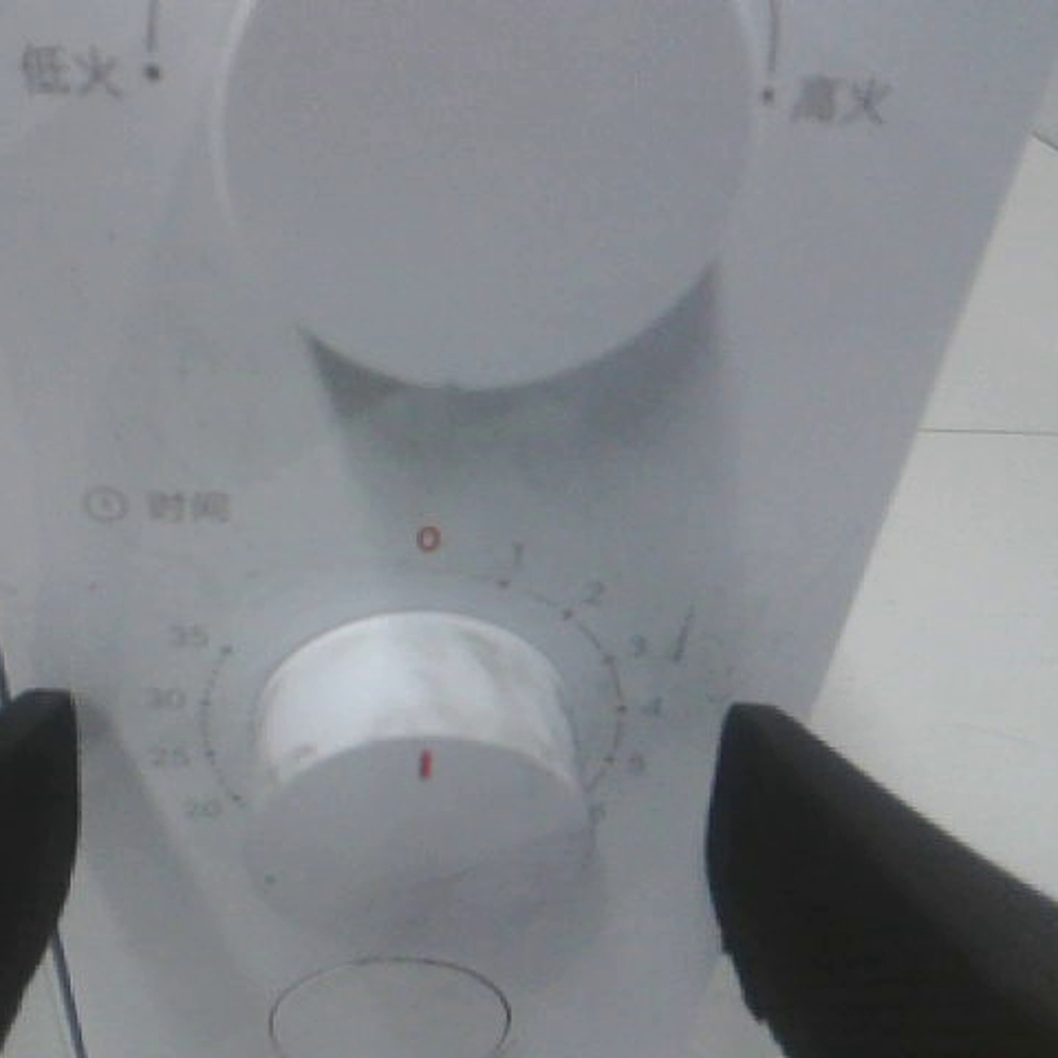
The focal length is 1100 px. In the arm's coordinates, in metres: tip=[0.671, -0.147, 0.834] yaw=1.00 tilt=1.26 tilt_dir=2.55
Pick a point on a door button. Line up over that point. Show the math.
Door button: pixel (389, 1021)
Where the gripper would land: (407, 775)
Offset right in the picture ≈ 0.002 m
Offset up in the picture ≈ 0.002 m
Picture right, in the arm's axes = (cos(yaw), sin(yaw)) = (cos(1.00), sin(1.00)) = (0.540, 0.841)
Picture up, in the arm's axes = (-sin(yaw), cos(yaw)) = (-0.841, 0.540)
Move = offset right × picture right + offset up × picture up = 0.002 × (0.540, 0.841) + 0.002 × (-0.841, 0.540) = (-0.001, 0.003) m
New position = tip + move = (0.671, -0.147) + (-0.001, 0.003) = (0.670, -0.144) m
Distance to move = √((-0.001)² + 0.003²) = 0.003 m
Lined up before moving (within 0.02 m)? 0.003 < 0.02, so yes
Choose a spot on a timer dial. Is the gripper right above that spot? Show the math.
Timer dial: pixel (406, 761)
Where the gripper would land: (407, 775)
Offset right in the picture ≈ -0.002 m
Offset up in the picture ≈ -0.007 m
Picture right, in the arm's axes = (cos(yaw), sin(yaw)) = (cos(1.00), sin(1.00)) = (0.540, 0.841)
Picture up, in the arm's axes = (-sin(yaw), cos(yaw)) = (-0.841, 0.540)
Move = offset right × picture right + offset up × picture up = -0.002 × (0.540, 0.841) + (-0.007) × (-0.841, 0.540) = (0.005, -0.005) m
New position = tip + move = (0.671, -0.147) + (0.005, -0.005) = (0.676, -0.152) m
Distance to move = √(0.005² + (-0.005)²) = 0.007 m
Lined up (within 0.02 m)? 0.007 < 0.02, so yes
